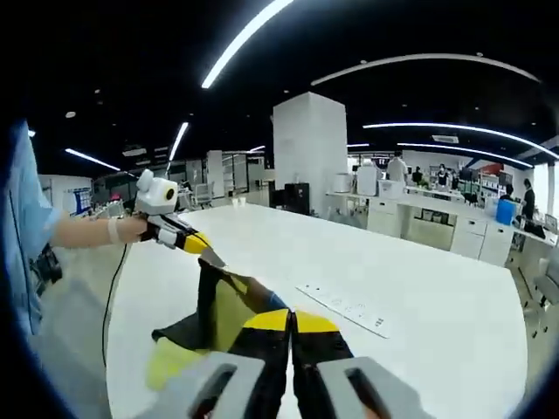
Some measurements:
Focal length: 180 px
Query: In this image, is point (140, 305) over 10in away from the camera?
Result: yes
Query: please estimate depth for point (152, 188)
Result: 26.4cm
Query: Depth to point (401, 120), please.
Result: 369.3cm
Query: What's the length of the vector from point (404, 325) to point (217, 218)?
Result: 133.3cm
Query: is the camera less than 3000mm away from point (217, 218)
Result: yes
